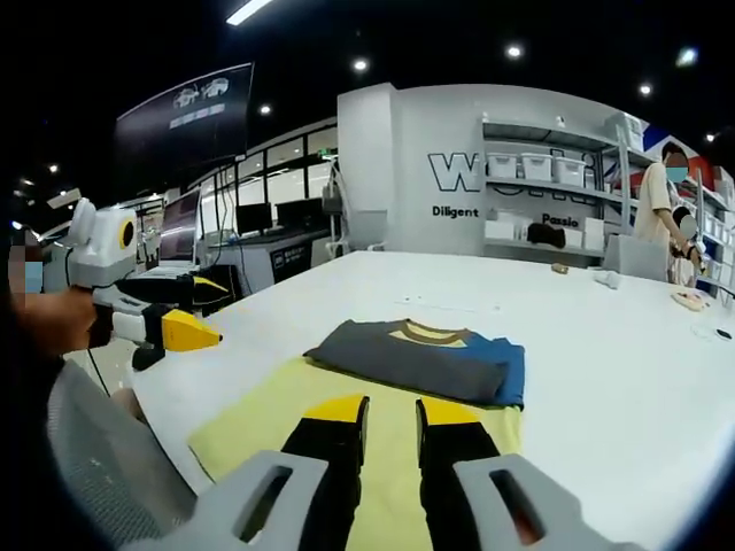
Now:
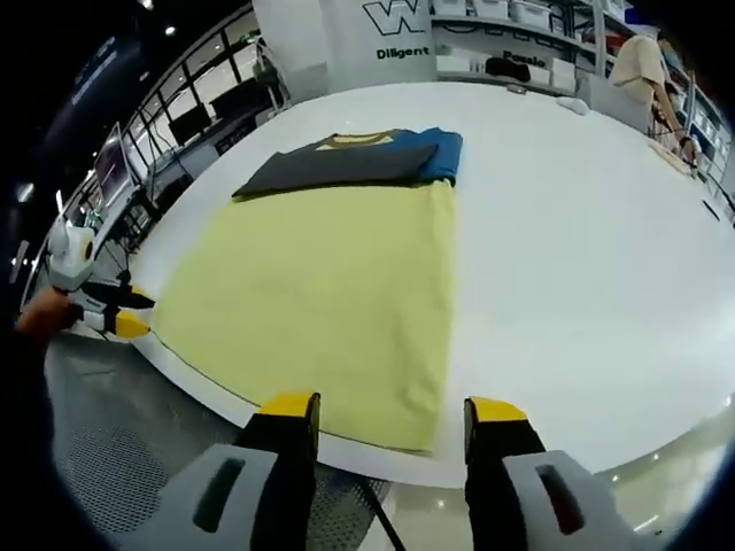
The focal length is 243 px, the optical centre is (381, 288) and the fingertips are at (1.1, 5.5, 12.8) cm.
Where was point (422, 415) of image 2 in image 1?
out of view
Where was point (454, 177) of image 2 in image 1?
[522, 402]
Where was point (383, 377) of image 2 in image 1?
out of view
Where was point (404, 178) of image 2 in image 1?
[480, 401]
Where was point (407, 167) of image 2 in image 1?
[483, 390]
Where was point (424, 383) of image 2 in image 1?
out of view
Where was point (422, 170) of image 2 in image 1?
[497, 396]
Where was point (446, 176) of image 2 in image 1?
[517, 403]
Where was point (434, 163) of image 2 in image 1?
[507, 388]
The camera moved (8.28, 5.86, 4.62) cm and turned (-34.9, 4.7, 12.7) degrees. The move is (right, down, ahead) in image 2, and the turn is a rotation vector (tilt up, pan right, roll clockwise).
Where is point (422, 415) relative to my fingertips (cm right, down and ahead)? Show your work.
In image 1: out of view, so can't triangulate
Estimated depth ≈ 12.5 cm
Right of the camera ≈ 2.4 cm
Down from the camera ≈ 7.3 cm
Offset = (right, down, depth) - fingertips = (2.4, 7.3, 12.5) - (1.1, 5.5, 12.8) = (1.3, 1.8, -0.3) cm
Is that point where the fingertips would close? maybe
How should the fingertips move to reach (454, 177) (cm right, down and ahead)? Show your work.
In image 1: (522, 402)
Lens distortion: too large to triangulate
Estimated depth ≈ 22.6 cm
Right of the camera ≈ 7.6 cm
Down from the camera ≈ -11.6 cm
Offset = (right, down, depth) - fingertips = (7.6, -11.6, 22.6) - (1.1, 5.5, 12.8) = (6.5, -17.1, 9.8) cm
Is that point where the fingertips would close? no
